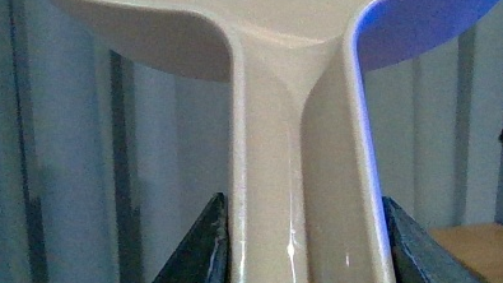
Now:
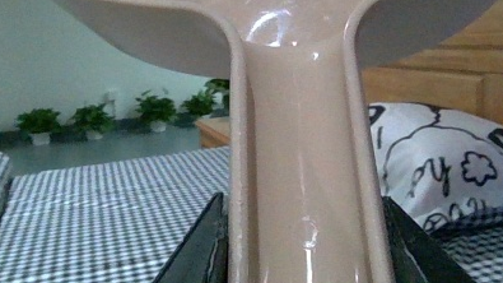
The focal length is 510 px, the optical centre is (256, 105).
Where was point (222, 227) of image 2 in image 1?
on the gripper
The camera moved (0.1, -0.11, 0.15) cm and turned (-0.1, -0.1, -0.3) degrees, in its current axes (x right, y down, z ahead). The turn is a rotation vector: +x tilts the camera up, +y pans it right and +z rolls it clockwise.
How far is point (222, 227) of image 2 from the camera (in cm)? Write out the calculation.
Match in image 1: it moves with the camera, so can't triangulate
Estimated depth ≈ 8.4 cm
